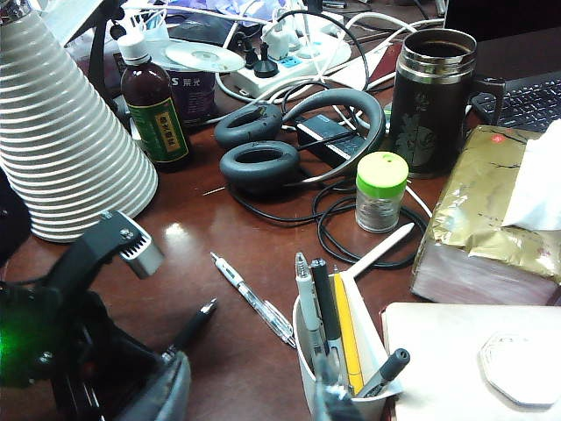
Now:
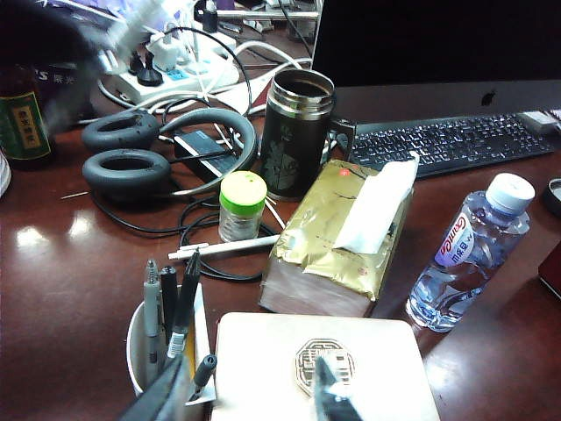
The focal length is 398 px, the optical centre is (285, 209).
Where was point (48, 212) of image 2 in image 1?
[194, 209]
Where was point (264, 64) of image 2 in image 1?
[375, 35]
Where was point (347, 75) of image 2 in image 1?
[487, 27]
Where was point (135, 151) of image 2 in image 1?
[264, 142]
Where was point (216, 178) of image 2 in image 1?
[344, 161]
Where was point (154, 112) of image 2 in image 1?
[274, 103]
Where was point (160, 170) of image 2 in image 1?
[291, 159]
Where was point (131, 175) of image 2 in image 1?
[264, 167]
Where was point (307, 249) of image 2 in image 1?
[470, 229]
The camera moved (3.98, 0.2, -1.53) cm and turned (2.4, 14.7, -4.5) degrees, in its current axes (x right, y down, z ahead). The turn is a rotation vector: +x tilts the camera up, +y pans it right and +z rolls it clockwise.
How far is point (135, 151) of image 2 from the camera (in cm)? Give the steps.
Same point in image 1: (264, 142)
Lens distortion: small
With the camera's turn undone = (264, 142) rotated by (-2.4, -14.7, 4.5) degrees = (163, 151)
Disparity in x = 163 - 135 = 28 px
Pixels from centre = 163 - 285 = -122 px
Depth = (focal length * move right - pixels from centre * move ahead) / disparity = (398 * 3.98 - (-122) * (-1.53)) / 28 = (1584.04 - 186.66) / 28 = 1397.38 / 28 = 49.9 cm
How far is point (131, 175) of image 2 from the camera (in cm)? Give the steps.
Same point in image 1: (264, 167)
Lens distortion: small
With the camera's turn undone = (264, 167) rotated by (-2.4, -14.7, 4.5) degrees = (161, 177)
Disparity in x = 161 - 131 = 30 px
Pixels from centre = 161 - 285 = -124 px
Depth = (focal length * move right - pixels from centre * move ahead) / disparity = (398 * 3.98 - (-124) * (-1.53)) / 30 = (1584.04 - 189.72) / 30 = 1394.32 / 30 = 46.5 cm
